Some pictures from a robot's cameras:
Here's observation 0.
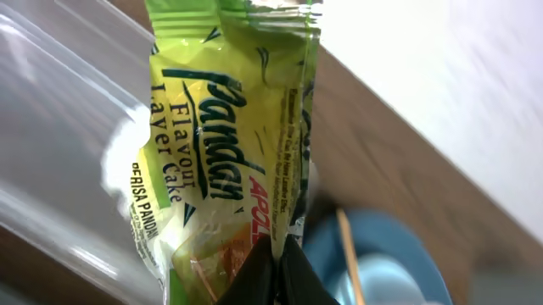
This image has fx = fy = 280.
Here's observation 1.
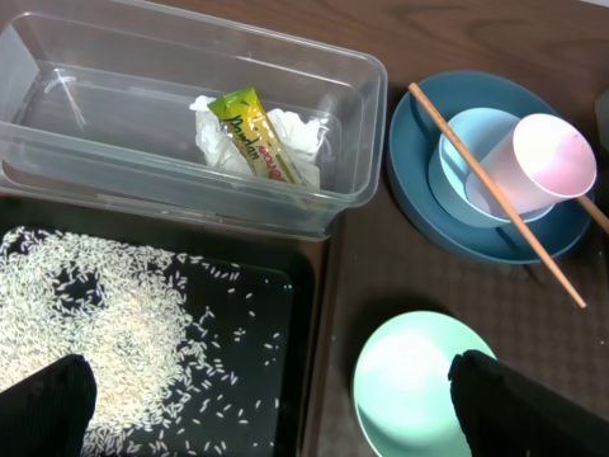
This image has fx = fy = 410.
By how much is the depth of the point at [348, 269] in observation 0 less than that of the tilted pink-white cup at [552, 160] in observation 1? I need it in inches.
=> 5.1 inches.
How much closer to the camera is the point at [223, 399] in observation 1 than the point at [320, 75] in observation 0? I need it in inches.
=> 4.1 inches.
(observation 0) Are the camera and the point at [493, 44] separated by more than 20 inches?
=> No.
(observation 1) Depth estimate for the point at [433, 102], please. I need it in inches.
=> 17.0 inches.
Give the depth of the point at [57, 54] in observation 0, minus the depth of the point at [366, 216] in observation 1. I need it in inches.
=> -5.7 inches.
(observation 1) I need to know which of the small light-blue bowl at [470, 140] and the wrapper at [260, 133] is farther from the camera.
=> The small light-blue bowl.
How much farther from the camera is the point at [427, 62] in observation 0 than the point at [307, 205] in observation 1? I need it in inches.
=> 3.3 inches.
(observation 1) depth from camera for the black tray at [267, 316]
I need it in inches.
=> 13.6 inches.
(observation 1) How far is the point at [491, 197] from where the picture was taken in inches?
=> 14.7 inches.
